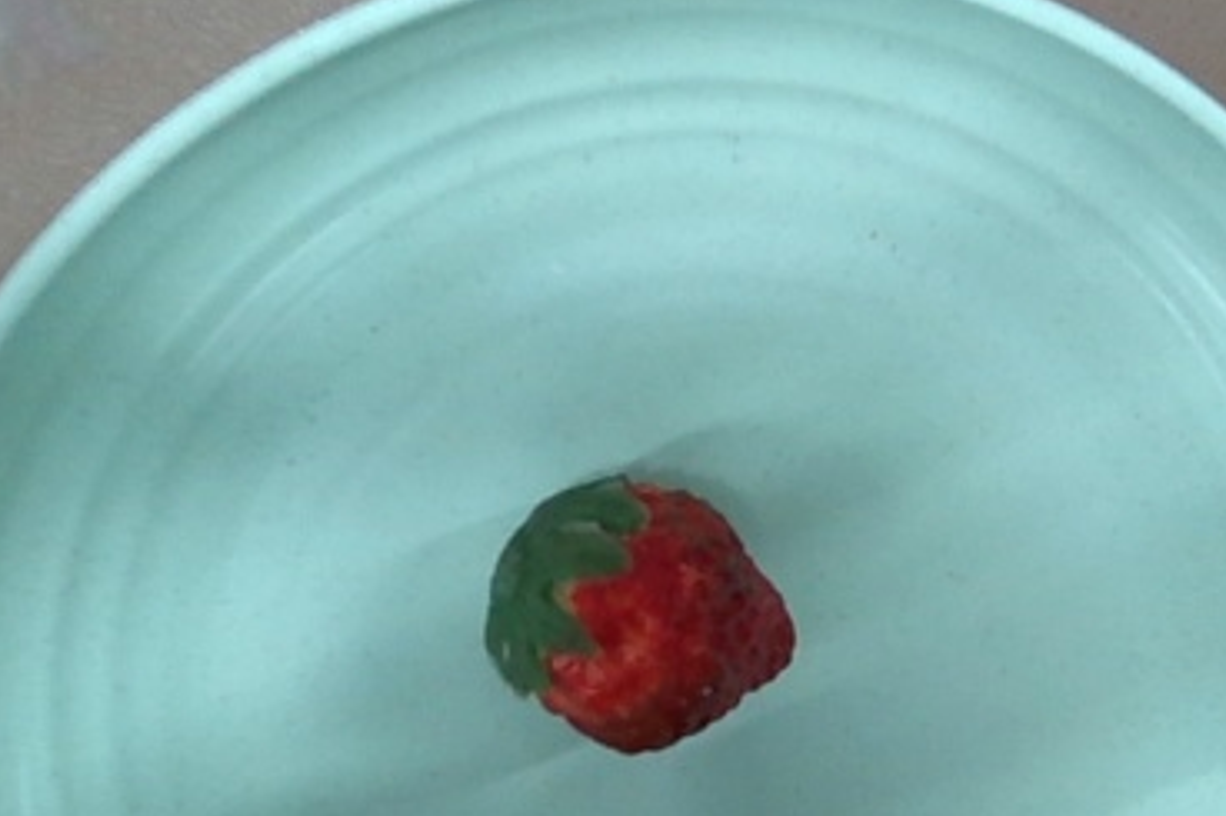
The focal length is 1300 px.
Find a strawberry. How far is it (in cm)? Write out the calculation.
Position in the image: (637, 621)
Edges: (547, 504), (704, 723)
Apparent size = sqrt((704 - 547)^2 + (723 - 504)^2) = 269 px
Real size: about 3.1 cm
Depth = focal length * real size / apparent size = 1300 * 3.1 / 269 = 15.0 cm
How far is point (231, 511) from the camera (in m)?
0.154
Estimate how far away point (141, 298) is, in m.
0.139
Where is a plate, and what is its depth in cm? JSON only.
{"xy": [837, 238], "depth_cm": 16.2}
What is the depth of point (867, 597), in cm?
17.4
